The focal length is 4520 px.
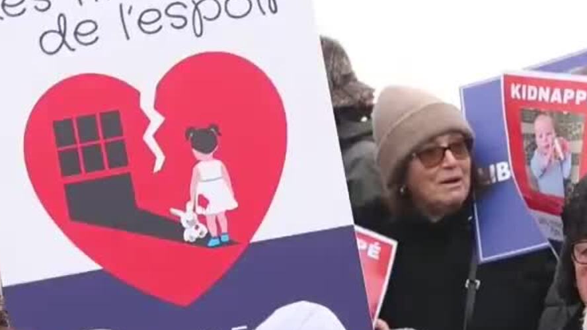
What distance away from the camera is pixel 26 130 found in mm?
10924

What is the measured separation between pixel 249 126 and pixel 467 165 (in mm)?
1125

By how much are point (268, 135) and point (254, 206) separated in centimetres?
18

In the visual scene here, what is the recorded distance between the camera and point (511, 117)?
1182cm

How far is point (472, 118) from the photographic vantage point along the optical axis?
12.1 m

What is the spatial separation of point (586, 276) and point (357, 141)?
1808 mm

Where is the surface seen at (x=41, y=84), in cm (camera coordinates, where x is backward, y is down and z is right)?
(-1096, -20, -61)

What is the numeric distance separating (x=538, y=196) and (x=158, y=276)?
1321mm

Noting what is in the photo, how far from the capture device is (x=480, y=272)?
38.7 ft

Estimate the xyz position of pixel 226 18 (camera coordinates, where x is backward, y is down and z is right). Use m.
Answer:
(-11.01, -0.36, -0.16)

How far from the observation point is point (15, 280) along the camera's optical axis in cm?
1083

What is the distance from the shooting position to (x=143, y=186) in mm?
10894

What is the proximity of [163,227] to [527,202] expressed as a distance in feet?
4.16

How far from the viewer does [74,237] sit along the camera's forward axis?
1085 centimetres

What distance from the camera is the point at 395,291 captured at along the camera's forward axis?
11874mm

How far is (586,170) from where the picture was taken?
11.6 meters

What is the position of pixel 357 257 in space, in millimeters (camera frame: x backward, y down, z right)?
(-10777, 220, 152)

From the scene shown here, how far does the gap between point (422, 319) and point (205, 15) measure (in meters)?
1.22
